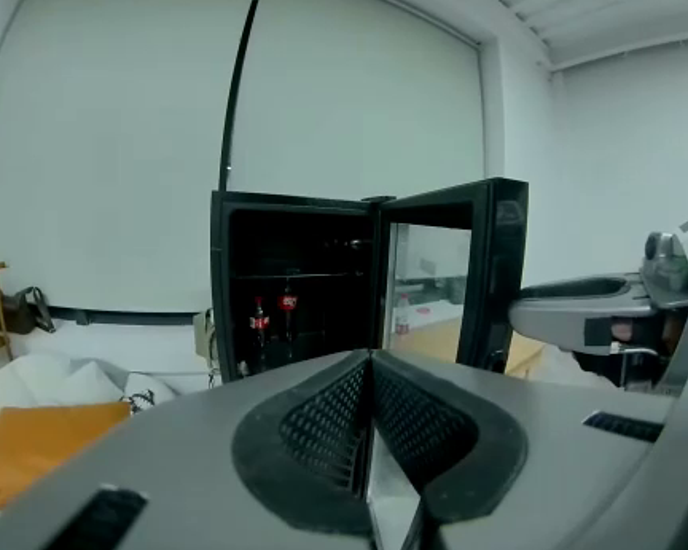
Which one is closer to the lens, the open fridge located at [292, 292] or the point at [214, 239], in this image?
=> point at [214, 239]
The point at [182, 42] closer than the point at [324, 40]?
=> Yep.
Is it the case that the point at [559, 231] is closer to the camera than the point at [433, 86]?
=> Nope.
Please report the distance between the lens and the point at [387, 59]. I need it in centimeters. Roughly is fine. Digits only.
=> 109
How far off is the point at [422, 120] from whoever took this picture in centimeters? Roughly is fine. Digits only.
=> 126
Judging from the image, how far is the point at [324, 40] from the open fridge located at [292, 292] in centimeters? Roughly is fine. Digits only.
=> 135
